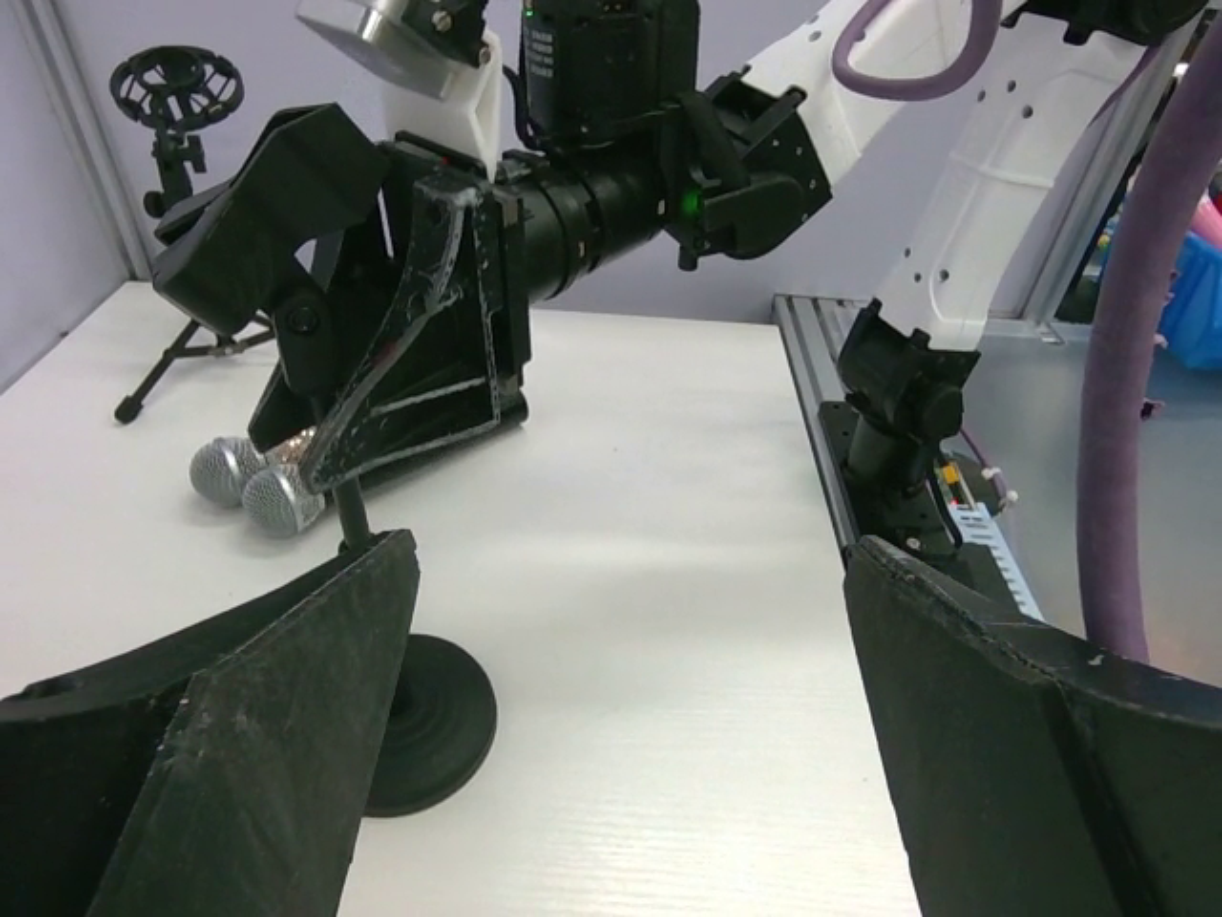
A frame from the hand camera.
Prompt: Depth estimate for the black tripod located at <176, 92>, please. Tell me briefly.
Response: Estimated at 59.3 centimeters.

